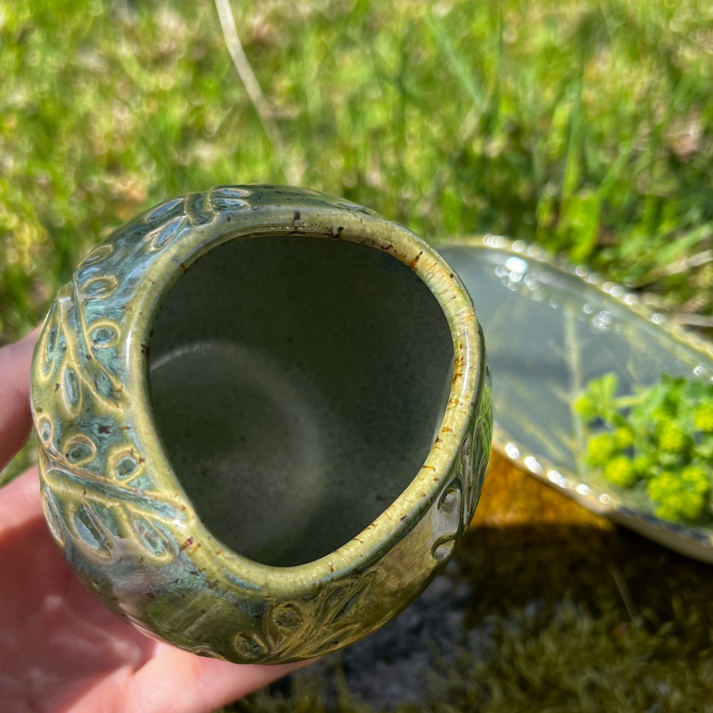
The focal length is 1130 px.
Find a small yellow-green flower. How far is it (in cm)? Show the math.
Location: (679, 494)
Opposite edges: (655, 502), (708, 484)
Span in the image = √((708 − 655)² + (502 − 484)²) = 56 px
True span ≈ 1.5 cm
Distance from the camera = focal length × true span ÷ span in the image = 1130 × 1.5 ÷ 56 = 30.3 cm
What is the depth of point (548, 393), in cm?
34.9
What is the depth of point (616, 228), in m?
0.39
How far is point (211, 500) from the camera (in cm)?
28.9
